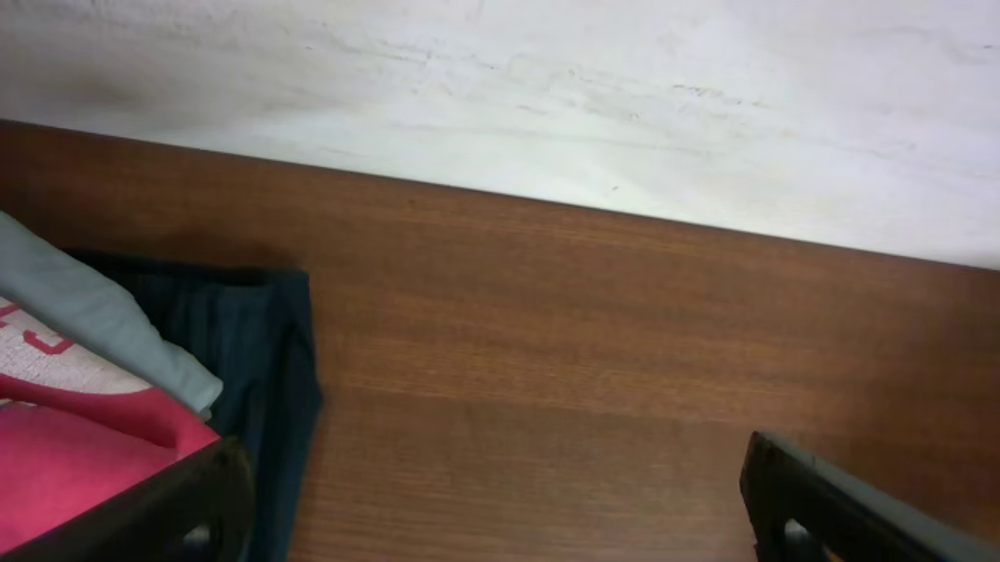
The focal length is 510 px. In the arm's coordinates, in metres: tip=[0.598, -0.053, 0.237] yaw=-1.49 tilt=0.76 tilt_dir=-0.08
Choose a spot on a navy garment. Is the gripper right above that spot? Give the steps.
Navy garment: at (258, 367)
Spot straight below the gripper: (439, 442)
Error right in the picture ≈ -0.108 m
Error up in the picture ≈ 0.040 m
Picture right, in the arm's axes = (cos(yaw), sin(yaw)) = (cos(-1.49), sin(-1.49)) = (0.081, -0.997)
Picture up, in the arm's axes = (-sin(yaw), cos(yaw)) = (0.997, 0.081)
Move = error right × picture right + error up × picture up = -0.108 × (0.081, -0.997) + 0.040 × (0.997, 0.081) = (0.031, 0.111) m
Target = tip + move = (0.598, -0.053) + (0.031, 0.111) = (0.629, 0.058) m
Distance to move = √(0.031² + 0.111²) = 0.115 m
Lined up (within 0.02 m)? 0.115 ≥ 0.02, so no
